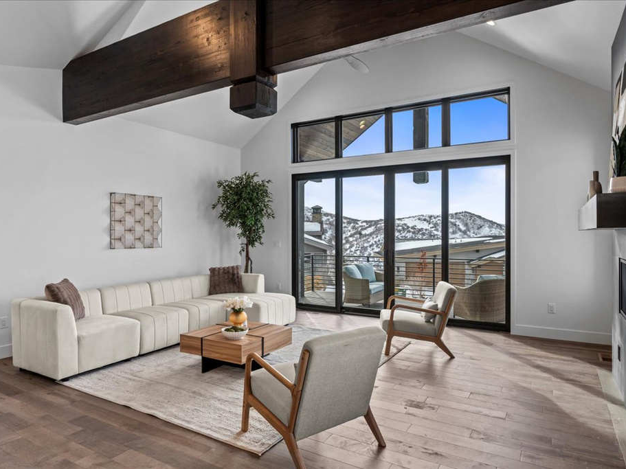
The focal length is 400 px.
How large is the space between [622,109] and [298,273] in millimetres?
5099

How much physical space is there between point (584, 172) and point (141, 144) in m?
5.81

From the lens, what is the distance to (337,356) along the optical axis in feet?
7.11

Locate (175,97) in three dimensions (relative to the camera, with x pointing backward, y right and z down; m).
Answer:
(-3.84, -1.30, -1.30)

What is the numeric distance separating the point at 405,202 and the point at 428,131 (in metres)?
1.09

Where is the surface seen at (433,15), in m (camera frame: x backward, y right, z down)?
(-2.47, 0.76, -1.37)

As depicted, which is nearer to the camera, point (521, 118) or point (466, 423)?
point (466, 423)

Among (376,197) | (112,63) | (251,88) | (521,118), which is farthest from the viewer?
(376,197)

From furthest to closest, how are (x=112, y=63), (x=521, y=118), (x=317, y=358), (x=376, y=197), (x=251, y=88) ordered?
1. (x=376, y=197)
2. (x=521, y=118)
3. (x=112, y=63)
4. (x=251, y=88)
5. (x=317, y=358)

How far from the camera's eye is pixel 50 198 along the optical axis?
15.6ft

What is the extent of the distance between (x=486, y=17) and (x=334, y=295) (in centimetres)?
488

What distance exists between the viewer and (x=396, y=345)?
15.2 ft

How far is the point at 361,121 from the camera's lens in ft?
21.0

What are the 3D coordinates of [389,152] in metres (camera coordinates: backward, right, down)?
(-6.04, 1.17, -1.24)

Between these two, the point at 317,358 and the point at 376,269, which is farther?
the point at 376,269

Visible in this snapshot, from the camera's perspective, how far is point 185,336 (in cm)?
382

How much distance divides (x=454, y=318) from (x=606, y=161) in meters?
2.69

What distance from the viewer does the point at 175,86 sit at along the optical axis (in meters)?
3.70

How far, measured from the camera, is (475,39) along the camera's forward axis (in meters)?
5.35

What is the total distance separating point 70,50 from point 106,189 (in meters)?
1.66

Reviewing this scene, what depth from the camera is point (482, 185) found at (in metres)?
5.38

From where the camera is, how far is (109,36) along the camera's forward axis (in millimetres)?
4470

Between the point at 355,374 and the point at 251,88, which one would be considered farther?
the point at 251,88
